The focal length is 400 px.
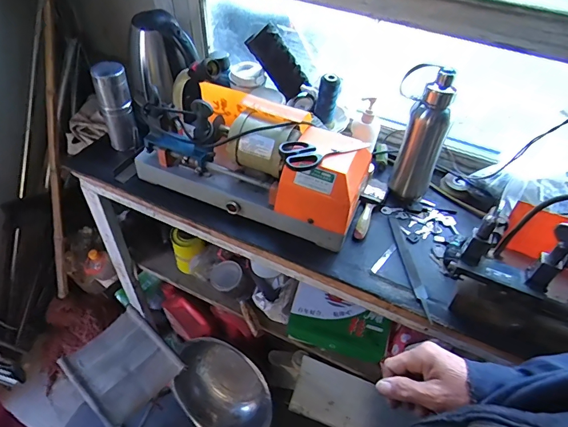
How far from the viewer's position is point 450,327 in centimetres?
62.5

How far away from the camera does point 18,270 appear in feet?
3.866

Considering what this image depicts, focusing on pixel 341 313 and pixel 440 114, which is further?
pixel 341 313

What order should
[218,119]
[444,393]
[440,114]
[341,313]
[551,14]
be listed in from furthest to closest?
[341,313] > [218,119] > [440,114] > [551,14] > [444,393]

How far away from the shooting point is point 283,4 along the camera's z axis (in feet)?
2.465

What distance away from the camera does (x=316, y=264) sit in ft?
2.277

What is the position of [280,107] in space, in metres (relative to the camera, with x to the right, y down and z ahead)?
(-0.006, -0.190, 0.708)

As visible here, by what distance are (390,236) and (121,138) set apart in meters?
0.588

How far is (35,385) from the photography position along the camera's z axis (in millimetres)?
1199

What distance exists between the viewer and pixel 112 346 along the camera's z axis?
1.095 meters

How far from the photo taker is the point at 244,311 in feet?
3.341

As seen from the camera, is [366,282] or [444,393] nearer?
[444,393]

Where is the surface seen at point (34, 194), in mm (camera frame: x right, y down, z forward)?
(-718, -53, 1138)

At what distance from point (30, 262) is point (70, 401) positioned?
1.453 ft

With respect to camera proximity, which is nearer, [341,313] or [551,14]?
[551,14]

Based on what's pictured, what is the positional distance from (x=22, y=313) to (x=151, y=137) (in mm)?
866

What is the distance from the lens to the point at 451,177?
791mm

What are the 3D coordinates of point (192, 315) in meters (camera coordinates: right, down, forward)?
(-0.273, 0.304, 1.186)

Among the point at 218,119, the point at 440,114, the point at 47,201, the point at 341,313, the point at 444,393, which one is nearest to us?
the point at 444,393

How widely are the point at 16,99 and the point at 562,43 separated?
1.196 m

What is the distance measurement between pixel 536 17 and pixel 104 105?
0.732 m

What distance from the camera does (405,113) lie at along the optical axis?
34.98 inches

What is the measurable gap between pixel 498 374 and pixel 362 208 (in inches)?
15.81
